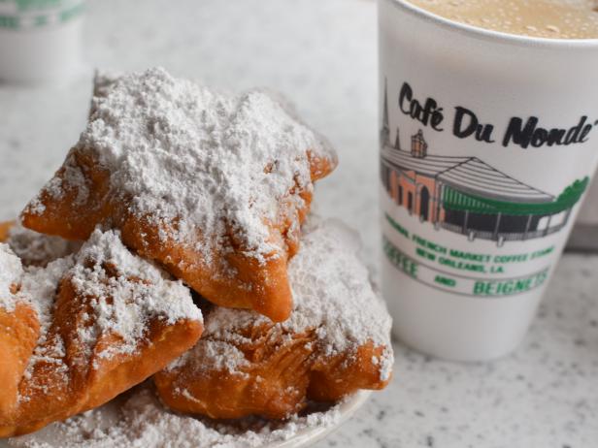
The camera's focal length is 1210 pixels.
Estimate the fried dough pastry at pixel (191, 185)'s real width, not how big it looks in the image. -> Just about 3.2 inches.
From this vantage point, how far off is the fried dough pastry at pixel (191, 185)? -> Somewhere near 16.2 inches.
